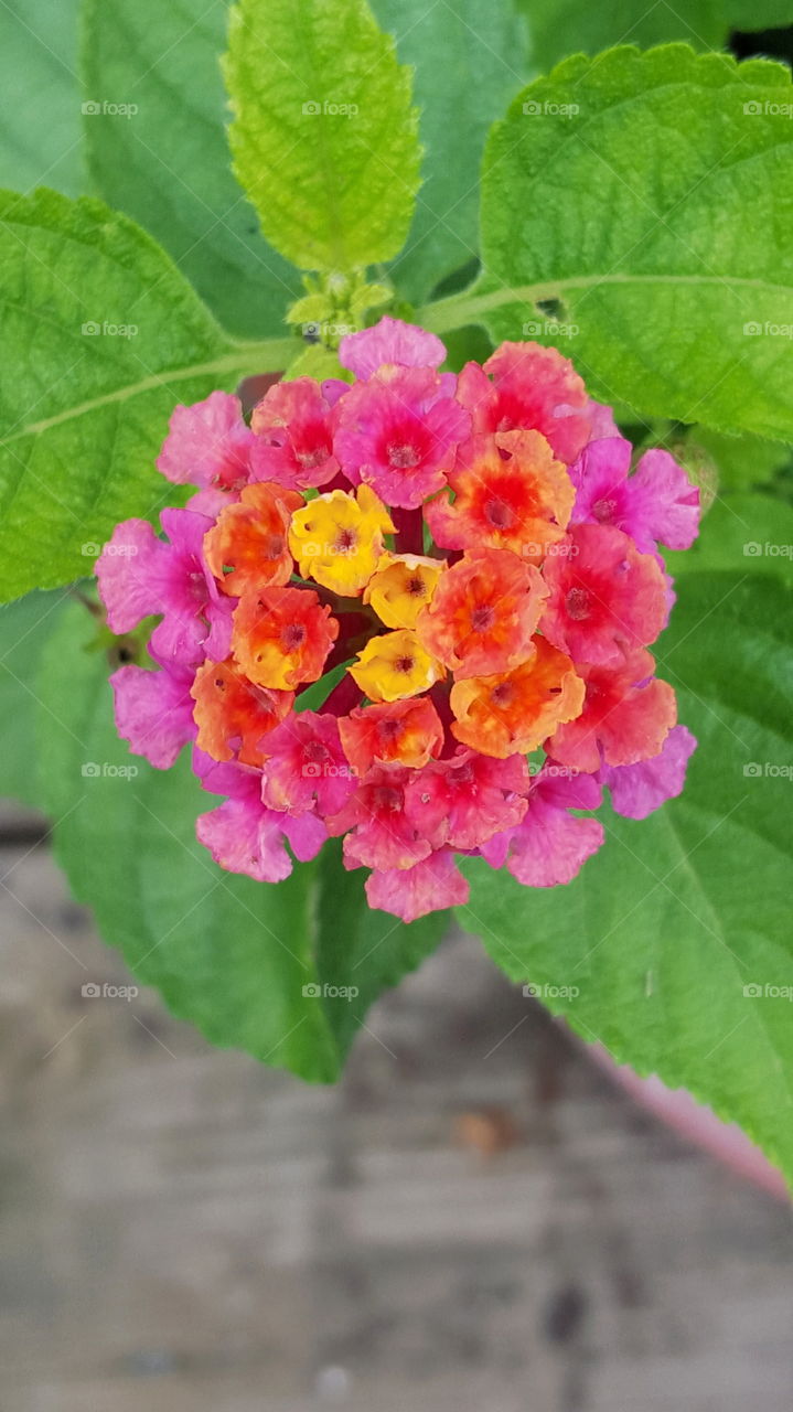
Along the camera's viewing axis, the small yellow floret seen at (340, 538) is 12.0 centimeters out.
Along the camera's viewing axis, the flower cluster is 12.1 centimeters out.
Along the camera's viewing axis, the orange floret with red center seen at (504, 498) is 12.1 centimeters out.
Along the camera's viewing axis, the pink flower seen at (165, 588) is 12.8 centimeters out.
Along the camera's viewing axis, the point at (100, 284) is 13.4 centimeters out.
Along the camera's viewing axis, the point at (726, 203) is 12.8 centimeters out.
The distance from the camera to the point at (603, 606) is 12.3 centimeters.
